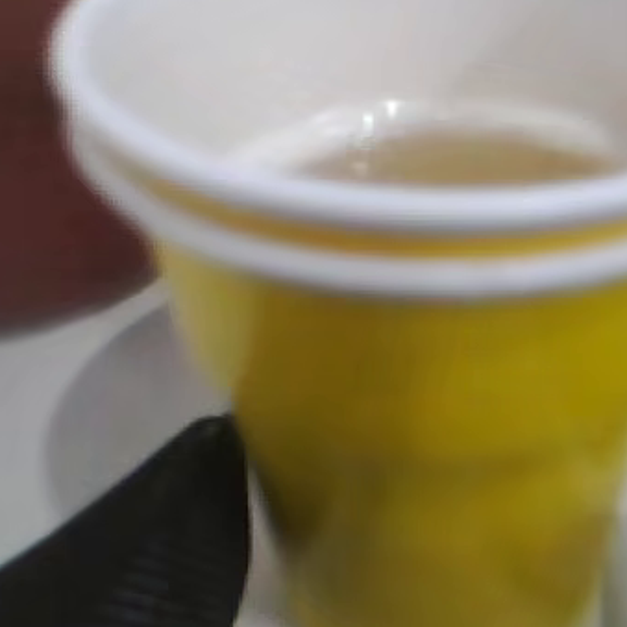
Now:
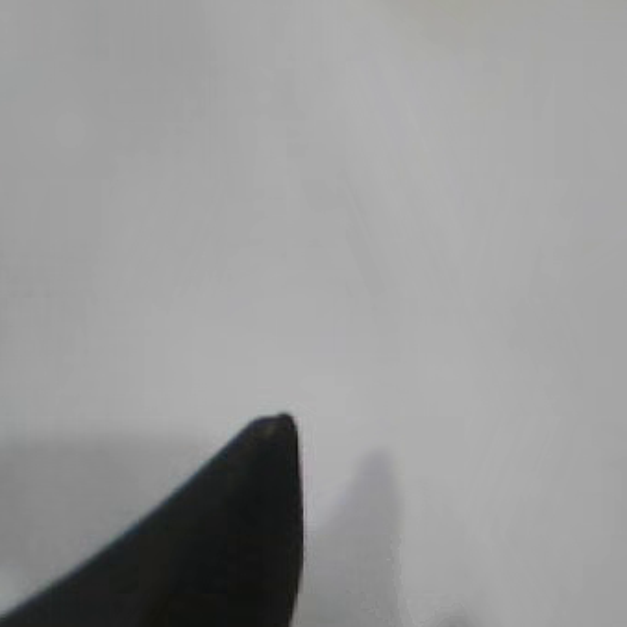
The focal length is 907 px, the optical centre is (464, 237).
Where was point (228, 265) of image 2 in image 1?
out of view
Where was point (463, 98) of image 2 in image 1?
out of view
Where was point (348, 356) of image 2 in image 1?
out of view
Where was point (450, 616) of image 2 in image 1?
out of view
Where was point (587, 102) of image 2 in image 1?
out of view
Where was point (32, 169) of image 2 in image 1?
out of view
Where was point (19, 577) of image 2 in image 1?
out of view
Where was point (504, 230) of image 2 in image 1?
out of view
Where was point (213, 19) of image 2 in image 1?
out of view
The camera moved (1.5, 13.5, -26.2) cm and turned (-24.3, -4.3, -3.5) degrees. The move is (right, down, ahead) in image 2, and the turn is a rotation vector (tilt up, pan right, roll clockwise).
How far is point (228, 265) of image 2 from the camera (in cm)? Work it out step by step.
In image 1: out of view, so can't triangulate
Depth ~ 30.7 cm
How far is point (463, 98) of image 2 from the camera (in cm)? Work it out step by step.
In image 1: out of view, so can't triangulate
Depth ~ 34.2 cm
